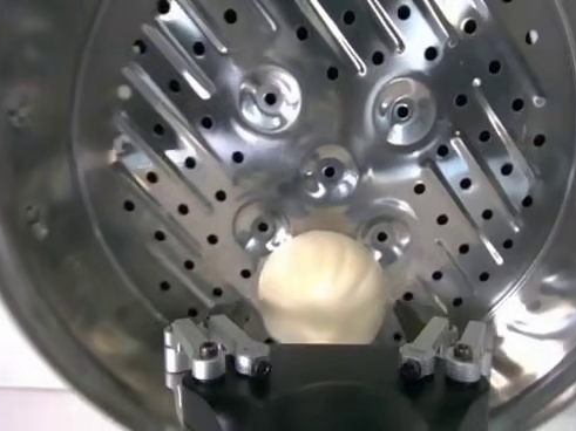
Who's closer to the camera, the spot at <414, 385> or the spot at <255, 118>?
the spot at <414, 385>
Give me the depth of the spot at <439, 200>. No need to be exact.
approximately 22 centimetres
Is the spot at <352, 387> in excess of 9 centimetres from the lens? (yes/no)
yes
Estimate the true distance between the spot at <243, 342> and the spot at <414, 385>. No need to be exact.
approximately 7 centimetres
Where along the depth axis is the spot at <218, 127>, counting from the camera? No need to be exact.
approximately 21 centimetres
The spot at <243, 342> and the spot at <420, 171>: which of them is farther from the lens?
the spot at <420, 171>
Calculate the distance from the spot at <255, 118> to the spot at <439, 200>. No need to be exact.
approximately 12 centimetres
